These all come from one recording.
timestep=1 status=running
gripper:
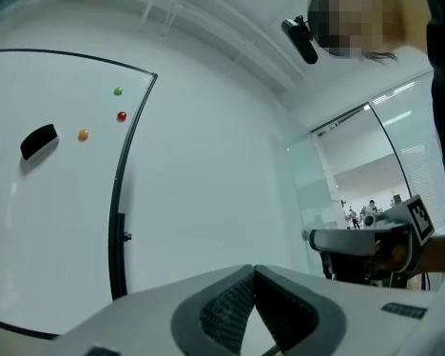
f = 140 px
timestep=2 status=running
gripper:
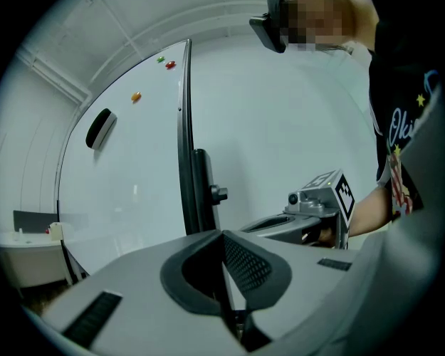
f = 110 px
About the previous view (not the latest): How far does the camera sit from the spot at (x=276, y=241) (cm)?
roughly 102.6 cm
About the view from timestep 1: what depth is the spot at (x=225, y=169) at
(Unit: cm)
roughly 103.9 cm
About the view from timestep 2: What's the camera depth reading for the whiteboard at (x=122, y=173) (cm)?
roughly 70.3 cm
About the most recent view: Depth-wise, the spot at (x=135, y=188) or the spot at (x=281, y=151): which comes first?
the spot at (x=281, y=151)
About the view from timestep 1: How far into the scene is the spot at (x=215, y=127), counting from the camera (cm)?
roughly 114.6 cm
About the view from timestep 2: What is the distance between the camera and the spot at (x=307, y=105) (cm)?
roughly 55.4 cm
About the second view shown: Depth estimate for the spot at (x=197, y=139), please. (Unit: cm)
roughly 63.9 cm
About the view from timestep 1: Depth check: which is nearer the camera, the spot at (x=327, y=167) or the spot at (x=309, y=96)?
the spot at (x=309, y=96)
